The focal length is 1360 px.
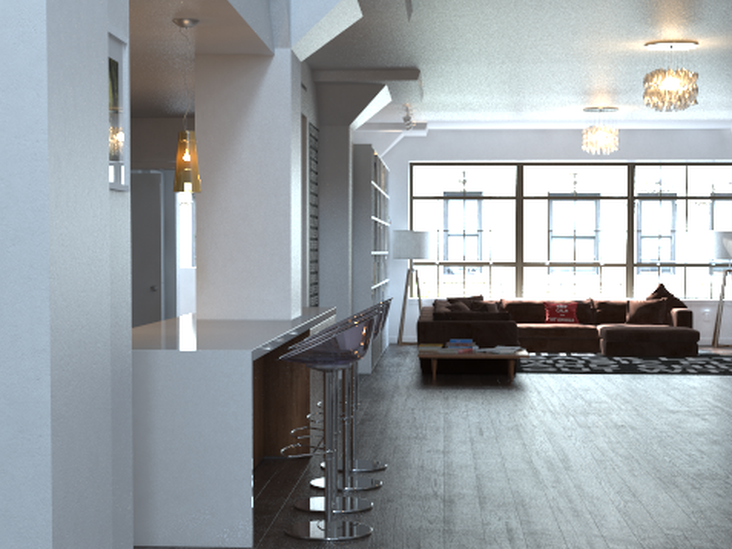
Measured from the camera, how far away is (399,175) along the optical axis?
62.8ft

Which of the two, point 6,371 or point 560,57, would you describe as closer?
point 6,371

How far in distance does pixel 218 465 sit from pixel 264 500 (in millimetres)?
1173

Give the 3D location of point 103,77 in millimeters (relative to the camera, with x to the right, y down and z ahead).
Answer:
(-733, -550, 3831)

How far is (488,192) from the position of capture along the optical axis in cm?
1943

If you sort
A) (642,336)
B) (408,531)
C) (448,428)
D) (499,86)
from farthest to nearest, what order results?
(642,336), (499,86), (448,428), (408,531)

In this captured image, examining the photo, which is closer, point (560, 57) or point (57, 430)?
point (57, 430)

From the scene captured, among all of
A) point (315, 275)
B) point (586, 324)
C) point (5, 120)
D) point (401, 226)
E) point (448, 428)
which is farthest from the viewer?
point (401, 226)

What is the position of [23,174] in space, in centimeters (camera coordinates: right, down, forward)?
(-82, -24, 329)

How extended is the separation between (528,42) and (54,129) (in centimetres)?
821

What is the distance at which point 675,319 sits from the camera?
17.3 meters

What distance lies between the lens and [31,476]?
3306 mm

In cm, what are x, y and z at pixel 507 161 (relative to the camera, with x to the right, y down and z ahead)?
(199, -158, 1925)

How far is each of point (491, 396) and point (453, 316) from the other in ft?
8.27

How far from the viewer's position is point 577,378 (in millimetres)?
13878

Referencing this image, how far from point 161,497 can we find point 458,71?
25.6 ft

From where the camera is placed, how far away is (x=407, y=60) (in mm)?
12222

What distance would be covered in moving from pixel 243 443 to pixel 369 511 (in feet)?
3.59

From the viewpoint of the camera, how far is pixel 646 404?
11501 millimetres

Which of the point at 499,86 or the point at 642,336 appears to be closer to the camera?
the point at 499,86

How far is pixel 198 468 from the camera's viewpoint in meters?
5.88

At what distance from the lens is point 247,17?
288 inches

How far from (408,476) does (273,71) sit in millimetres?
2644
